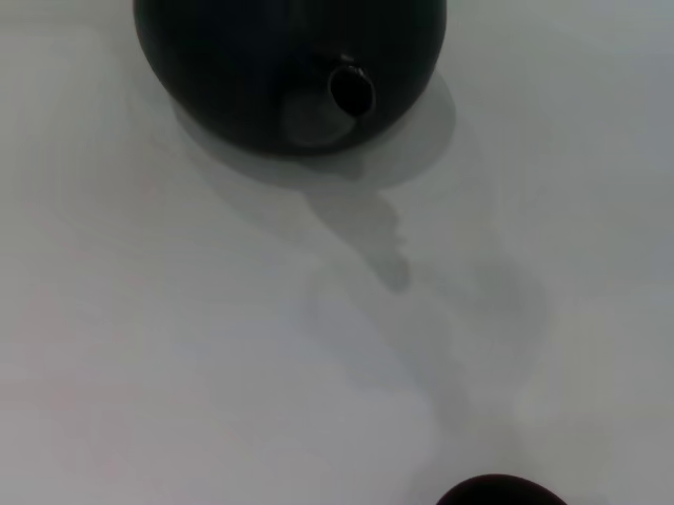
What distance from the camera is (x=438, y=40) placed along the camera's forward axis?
0.879 feet

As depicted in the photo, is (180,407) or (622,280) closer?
(180,407)

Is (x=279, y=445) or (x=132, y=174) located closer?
(x=279, y=445)

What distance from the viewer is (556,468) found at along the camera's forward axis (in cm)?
22.3

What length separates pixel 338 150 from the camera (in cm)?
28.1

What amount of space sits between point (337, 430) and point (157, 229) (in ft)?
0.351

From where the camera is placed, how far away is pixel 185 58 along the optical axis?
0.236 meters

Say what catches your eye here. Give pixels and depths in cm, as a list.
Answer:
- teapot (233,63): 22.7 cm

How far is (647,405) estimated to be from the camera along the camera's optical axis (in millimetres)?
243

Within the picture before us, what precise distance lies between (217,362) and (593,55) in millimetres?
277

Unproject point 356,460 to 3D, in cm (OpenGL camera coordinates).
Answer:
(0.4, -6.9, -21.4)

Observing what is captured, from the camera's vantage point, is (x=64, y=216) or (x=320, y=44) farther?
(x=64, y=216)

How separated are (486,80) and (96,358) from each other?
0.777 ft

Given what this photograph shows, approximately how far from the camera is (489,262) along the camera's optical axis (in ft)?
0.889

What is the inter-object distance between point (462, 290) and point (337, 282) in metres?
0.052

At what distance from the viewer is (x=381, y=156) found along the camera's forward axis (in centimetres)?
29.7

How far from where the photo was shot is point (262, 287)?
0.812ft

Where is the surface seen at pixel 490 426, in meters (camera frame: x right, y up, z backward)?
(0.052, -0.062, -0.228)
